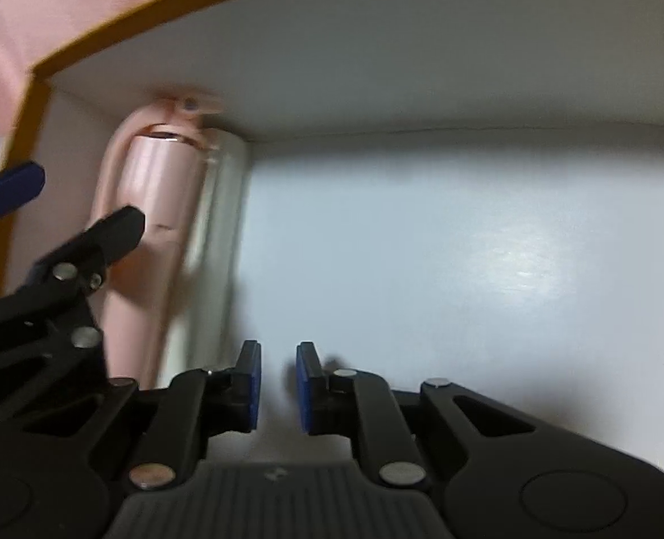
From the camera, how far is the spot at pixel column 324, row 340? No need to be exact. 19 centimetres
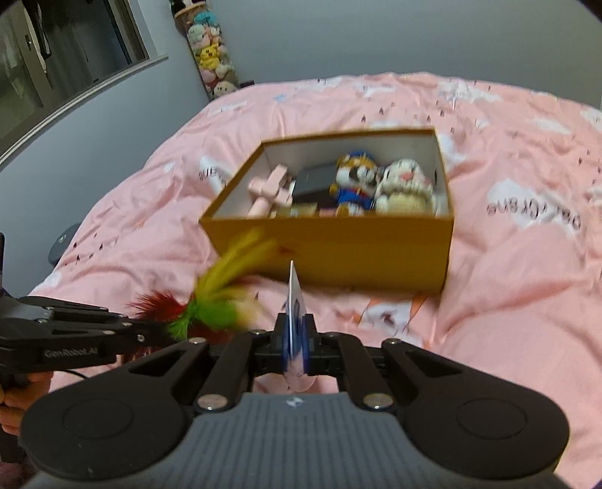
From the camera, how far is the spot at pixel column 506, row 176? No need to be exact. 31 centimetres
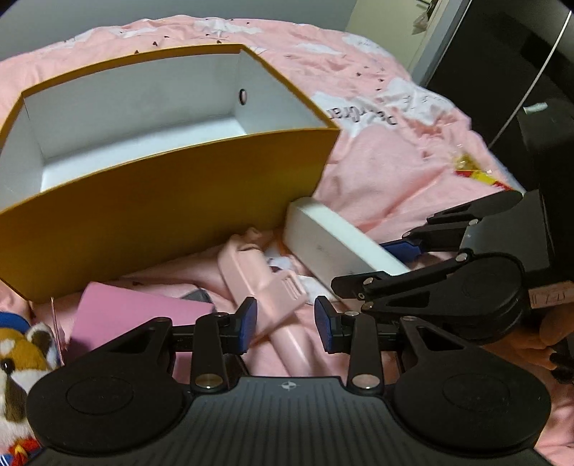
From the camera, how far is the spot at pixel column 119, row 186? No need to be exact. 13 centimetres
